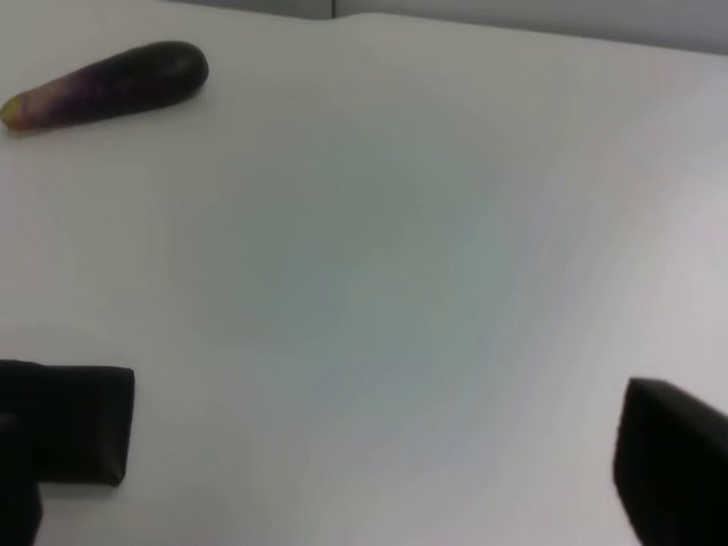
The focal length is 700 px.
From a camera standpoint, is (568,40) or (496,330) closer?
(496,330)

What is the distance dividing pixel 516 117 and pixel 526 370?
21.6cm

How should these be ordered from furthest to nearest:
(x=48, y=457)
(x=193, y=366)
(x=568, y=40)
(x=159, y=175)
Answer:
(x=568, y=40)
(x=159, y=175)
(x=193, y=366)
(x=48, y=457)

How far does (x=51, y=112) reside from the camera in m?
0.499

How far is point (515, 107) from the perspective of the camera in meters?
0.537

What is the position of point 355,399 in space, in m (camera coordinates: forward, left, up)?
(0.399, 0.009, -0.064)

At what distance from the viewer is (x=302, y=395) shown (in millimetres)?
400

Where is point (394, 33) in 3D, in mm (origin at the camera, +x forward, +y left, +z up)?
(589, -20, 213)

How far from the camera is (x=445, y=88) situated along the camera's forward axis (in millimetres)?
550

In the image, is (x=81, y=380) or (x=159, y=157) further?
(x=159, y=157)

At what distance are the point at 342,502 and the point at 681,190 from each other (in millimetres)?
318

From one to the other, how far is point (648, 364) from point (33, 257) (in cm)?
38.8

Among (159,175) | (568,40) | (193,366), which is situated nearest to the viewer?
(193,366)

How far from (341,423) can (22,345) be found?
0.197 meters

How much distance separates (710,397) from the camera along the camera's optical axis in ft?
1.313

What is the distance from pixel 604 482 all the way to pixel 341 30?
1.363 ft

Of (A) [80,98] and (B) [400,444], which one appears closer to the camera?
(B) [400,444]

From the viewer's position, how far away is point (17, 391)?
1.215 feet

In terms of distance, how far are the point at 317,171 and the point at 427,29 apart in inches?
7.29

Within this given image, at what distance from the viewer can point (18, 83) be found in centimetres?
55.0

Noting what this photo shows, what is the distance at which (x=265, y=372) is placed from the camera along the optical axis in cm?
40.8

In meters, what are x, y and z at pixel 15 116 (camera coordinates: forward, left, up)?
(0.495, 0.249, 0.120)

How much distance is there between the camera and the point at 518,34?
588 mm
